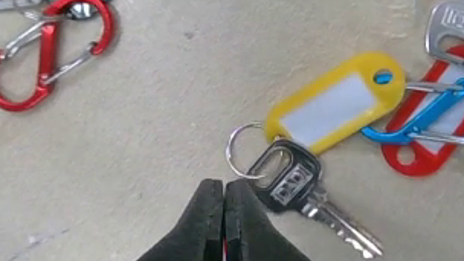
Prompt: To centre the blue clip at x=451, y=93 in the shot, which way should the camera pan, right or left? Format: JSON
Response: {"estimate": "right"}

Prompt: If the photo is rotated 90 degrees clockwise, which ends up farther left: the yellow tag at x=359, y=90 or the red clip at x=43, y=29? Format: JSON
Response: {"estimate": "the yellow tag"}

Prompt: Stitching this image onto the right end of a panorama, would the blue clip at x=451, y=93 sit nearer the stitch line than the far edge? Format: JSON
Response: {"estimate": "no"}

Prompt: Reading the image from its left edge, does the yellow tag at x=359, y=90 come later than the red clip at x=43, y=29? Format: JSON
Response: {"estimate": "yes"}

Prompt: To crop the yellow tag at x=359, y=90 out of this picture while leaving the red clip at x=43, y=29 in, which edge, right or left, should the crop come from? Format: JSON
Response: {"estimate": "right"}

